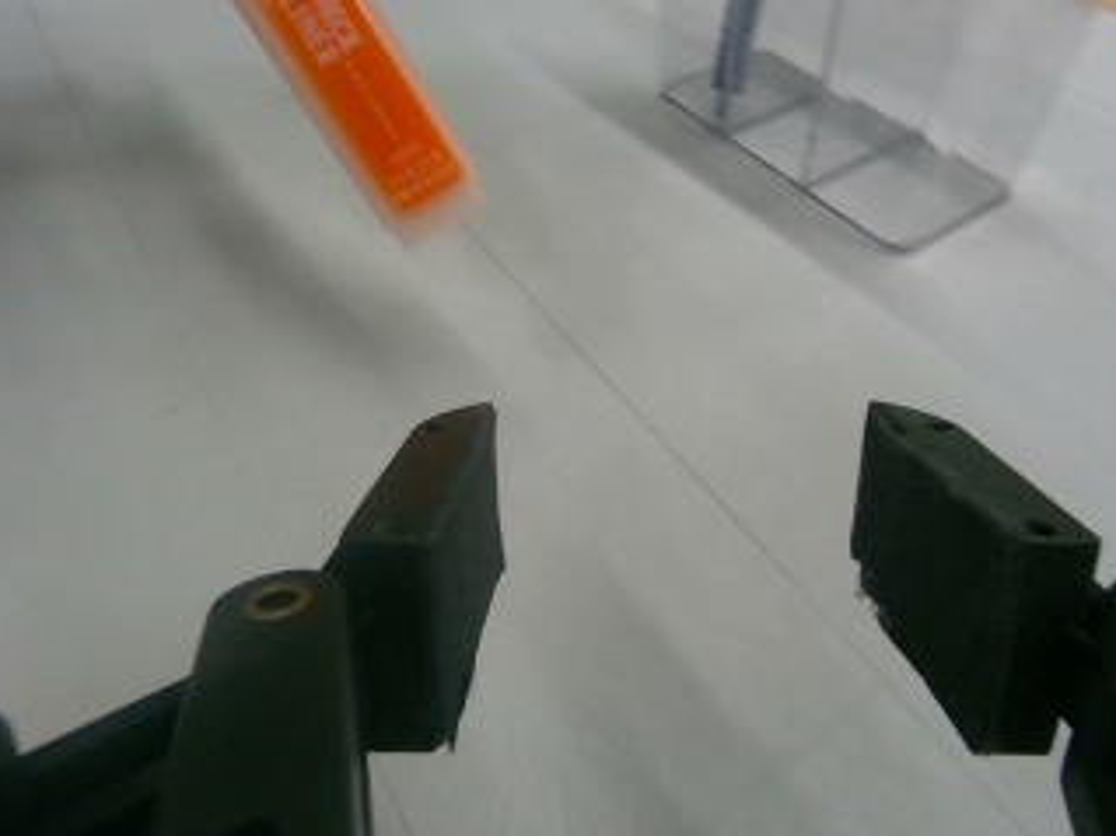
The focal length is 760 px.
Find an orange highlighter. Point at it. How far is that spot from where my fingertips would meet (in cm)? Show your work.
Where the fingertips would meet: at (670, 463), depth ≈ 11.2 cm
Orange highlighter: at (330, 43), depth ≈ 16.1 cm
Forward = object depth - fingertip depth = 16.1 - 11.2 = 4.9 cm
Right of the fingertips ≈ -6.8 cm
Down from the fingertips ≈ -8.6 cm
Straight-line distance = √(forward² + right² + down²) = √(4.9² + (-6.8)² + (-8.6)²) = 12.0 cm
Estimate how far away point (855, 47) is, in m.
0.209
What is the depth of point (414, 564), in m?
0.072
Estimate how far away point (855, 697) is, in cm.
15.2
